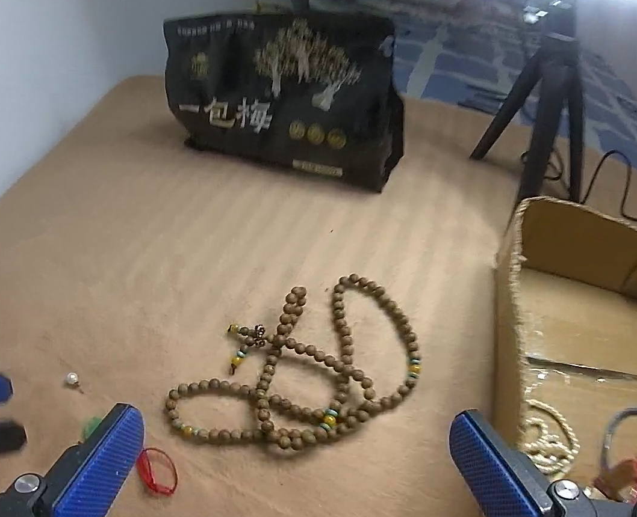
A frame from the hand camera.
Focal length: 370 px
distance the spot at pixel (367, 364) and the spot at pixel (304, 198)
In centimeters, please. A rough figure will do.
The spot at pixel (367, 364) and the spot at pixel (304, 198) sit about 16 cm from each other.
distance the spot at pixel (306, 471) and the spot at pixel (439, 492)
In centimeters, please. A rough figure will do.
The spot at pixel (306, 471) and the spot at pixel (439, 492) sit about 7 cm from each other.
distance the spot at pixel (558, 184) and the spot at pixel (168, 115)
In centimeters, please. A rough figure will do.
The spot at pixel (558, 184) and the spot at pixel (168, 115) sit about 49 cm from each other.
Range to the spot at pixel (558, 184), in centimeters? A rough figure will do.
Seen from the camera, the spot at pixel (558, 184) lies at a depth of 33 cm.
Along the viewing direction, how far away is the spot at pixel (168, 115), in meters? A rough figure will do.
The spot at pixel (168, 115) is at a depth of 0.45 m.
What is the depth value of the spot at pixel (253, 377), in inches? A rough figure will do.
The camera is separated from the spot at pixel (253, 377) by 8 in.
